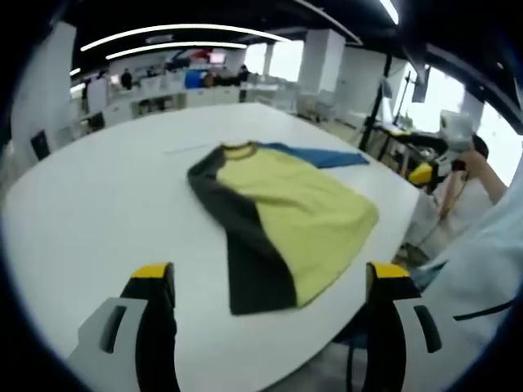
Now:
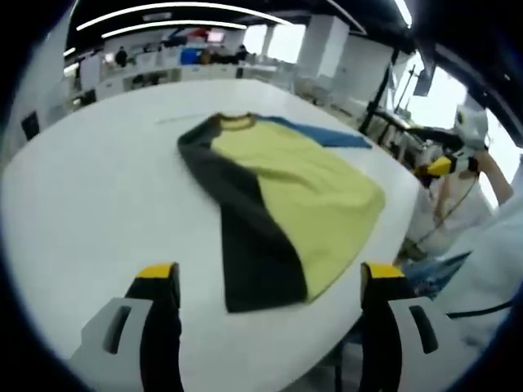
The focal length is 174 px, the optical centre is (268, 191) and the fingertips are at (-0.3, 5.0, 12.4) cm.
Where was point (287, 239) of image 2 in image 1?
[281, 257]
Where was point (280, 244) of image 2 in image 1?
[276, 261]
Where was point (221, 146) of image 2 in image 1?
[225, 176]
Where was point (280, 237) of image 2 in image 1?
[275, 255]
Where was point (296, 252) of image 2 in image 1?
[288, 268]
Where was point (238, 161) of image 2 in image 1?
[239, 190]
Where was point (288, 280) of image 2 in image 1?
[281, 290]
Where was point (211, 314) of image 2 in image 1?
[217, 316]
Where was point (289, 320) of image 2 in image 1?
[283, 323]
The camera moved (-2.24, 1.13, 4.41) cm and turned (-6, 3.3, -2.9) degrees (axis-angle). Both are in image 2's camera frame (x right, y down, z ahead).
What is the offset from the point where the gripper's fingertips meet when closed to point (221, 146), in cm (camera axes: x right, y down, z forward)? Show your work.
Same point in image 1: (225, 176)
Lens distortion: small
Without the rotation = (225, 176) rotated by (6, -3.3, 2.9) degrees = (215, 155)
Shift in y = 155 - 146 = 9 px, too small to triangulate
Depth by eye ≈ 32.8 cm
Right of the camera ≈ -9.4 cm
Down from the camera ≈ -8.8 cm
Offset = (right, down, depth) - fingertips = (-9.4, -8.8, 32.8) - (-0.3, 5.0, 12.4) = (-9.1, -13.8, 20.4) cm
Between the fingers? no
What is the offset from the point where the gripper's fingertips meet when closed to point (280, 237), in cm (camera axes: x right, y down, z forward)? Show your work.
Same point in image 1: (275, 255)
Lens distortion: small
Without the rotation = (275, 255) rotated by (6, -3.3, 2.9) degrees = (262, 235)
Shift in x = 262 - 280 = -18 px
Pixels from centre = 262 - 268 = -6 px
Depth = (focal length · move right - pixels from centre · move ahead) / shift = (174 · (-2.24) - (-6) · 4.41) / (-18) = (-389.76 - (-26.46)) / (-18) = -363.3 / (-18) = 20.2 cm
Right of the camera ≈ 1.5 cm
Down from the camera ≈ 5.5 cm
Offset = (right, down, depth) - fingertips = (1.5, 5.5, 20.2) - (-0.3, 5.0, 12.4) = (1.8, 0.5, 7.8) cm
Between the fingers? no
